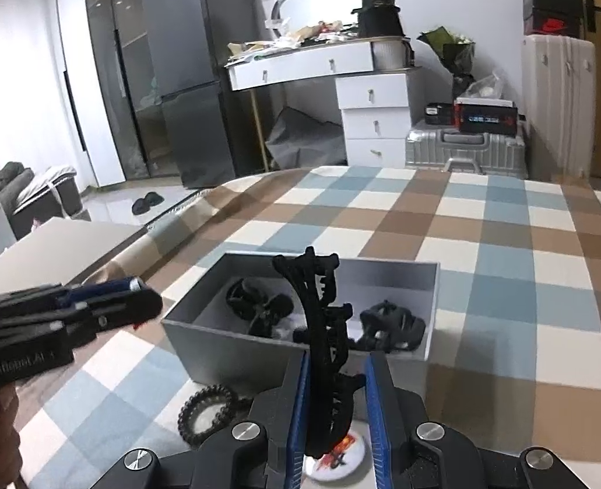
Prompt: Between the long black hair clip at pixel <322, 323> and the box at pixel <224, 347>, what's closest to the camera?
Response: The long black hair clip.

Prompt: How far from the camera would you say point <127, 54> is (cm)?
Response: About 208.0 centimeters.

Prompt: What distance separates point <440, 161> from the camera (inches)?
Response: About 50.0 inches.

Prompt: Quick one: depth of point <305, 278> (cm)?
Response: About 13.8 centimeters.

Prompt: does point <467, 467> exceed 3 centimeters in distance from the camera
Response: Yes.

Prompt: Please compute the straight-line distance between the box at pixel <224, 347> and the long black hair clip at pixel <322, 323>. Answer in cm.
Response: About 11.9 centimeters.

